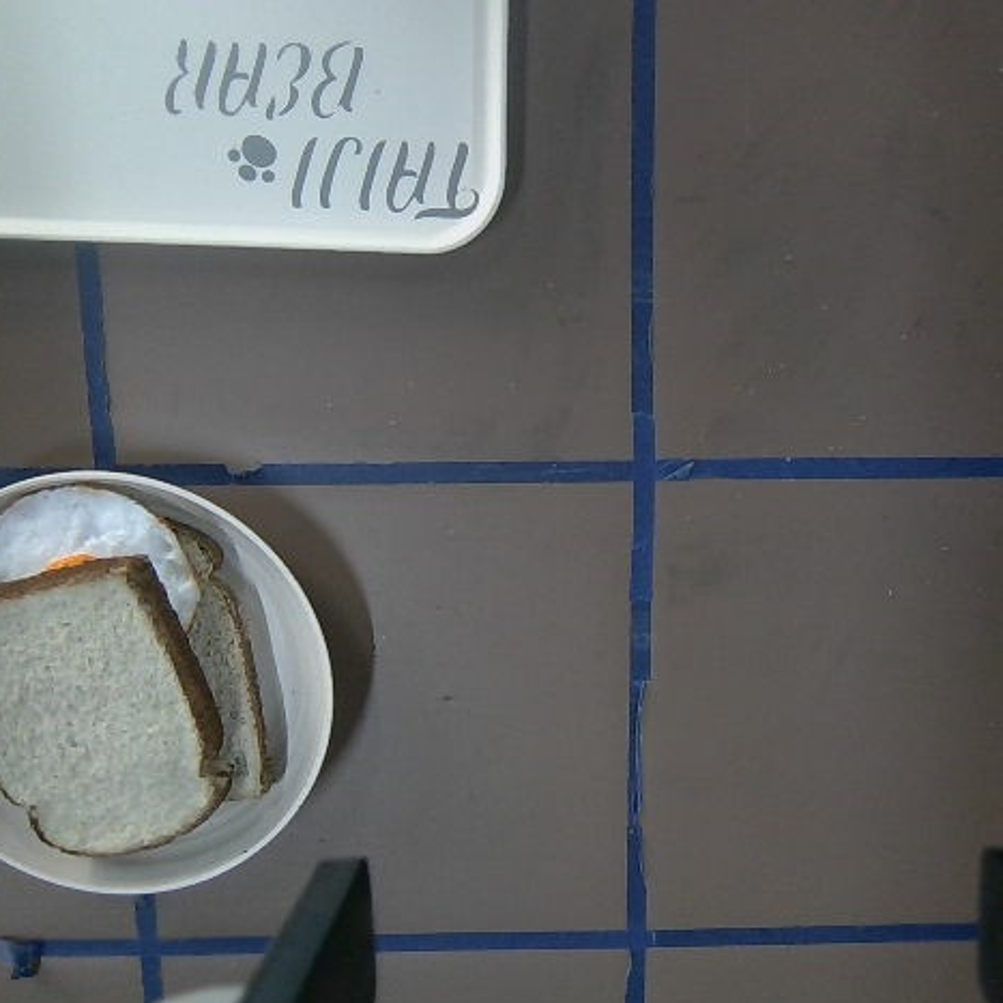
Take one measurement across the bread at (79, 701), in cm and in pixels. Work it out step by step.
Physical span ≈ 13.4 cm
Edges: (19, 581), (152, 846)
Span in pixels = √((152 − 19)² + (846 − 581)²) = 297 px
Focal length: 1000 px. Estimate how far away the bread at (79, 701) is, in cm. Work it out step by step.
Depth = focal length × physical span ÷ span in pixels = 1000 × 13.4 ÷ 297 = 45.1 cm
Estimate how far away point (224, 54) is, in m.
0.419
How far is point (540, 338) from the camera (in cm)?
44.7
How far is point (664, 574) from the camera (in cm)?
46.8
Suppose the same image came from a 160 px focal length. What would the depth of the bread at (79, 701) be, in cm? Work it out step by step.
Depth = focal length × physical span ÷ span in pixels = 160 × 13.4 ÷ 297 = 7.2 cm
